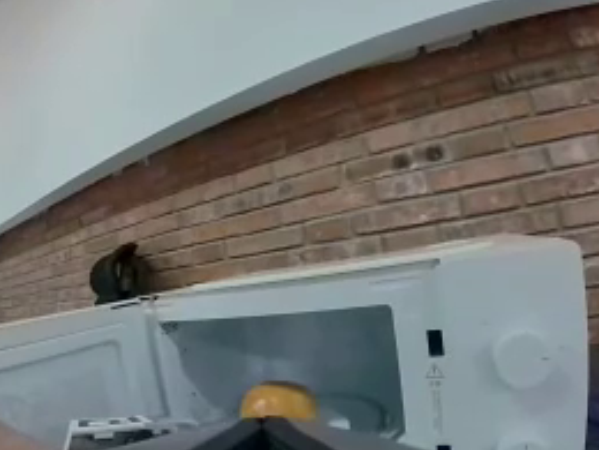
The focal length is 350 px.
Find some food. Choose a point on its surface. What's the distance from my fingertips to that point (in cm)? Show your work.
Where the fingertips would meet: pixel (248, 415), depth ≈ 10.7 cm
Food: pixel (275, 400), depth ≈ 38.5 cm
Forward = object depth − fingertip depth = 38.5 − 10.7 = 27.8 cm
Right of the fingertips ≈ 1.3 cm
Down from the fingertips ≈ 11.9 cm
Straight-line distance = √(forward² + right² + down²) = √(27.8² + 1.3² + 11.9²) = 30.3 cm
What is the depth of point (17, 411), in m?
0.28
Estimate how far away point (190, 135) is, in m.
0.94
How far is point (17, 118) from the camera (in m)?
1.38
